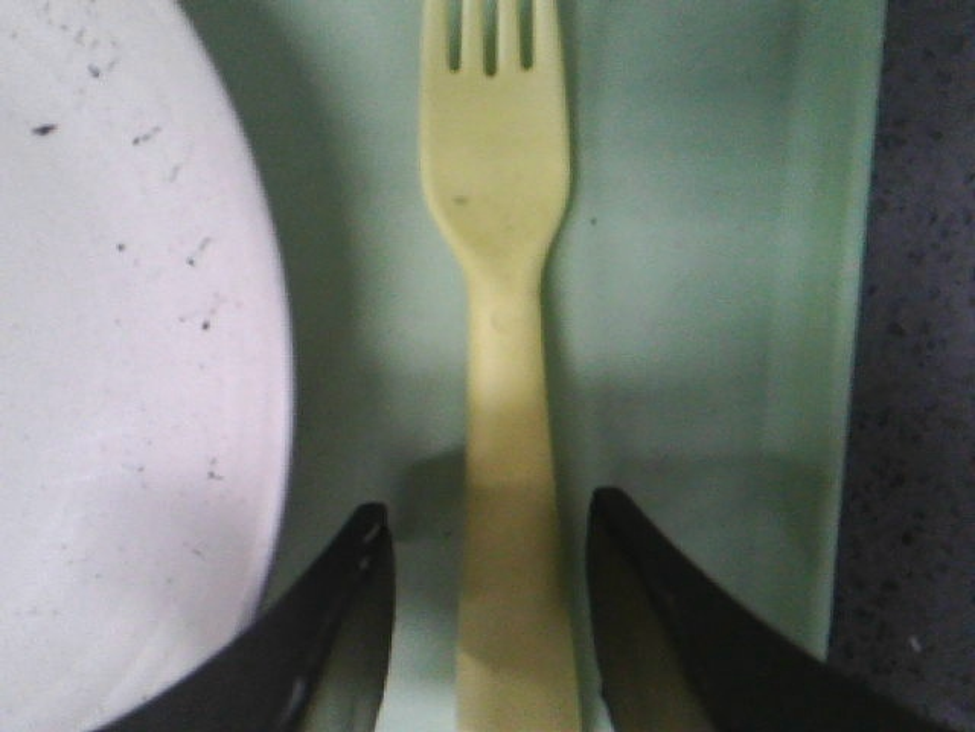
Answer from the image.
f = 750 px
[request] Please find the distance between the fork @ (492, 115) and the gripper's fingertips.
[reply] 7cm away.
[request] Please find the distance between the plate @ (147, 334) and the gripper's fingertips.
[reply] 7cm away.
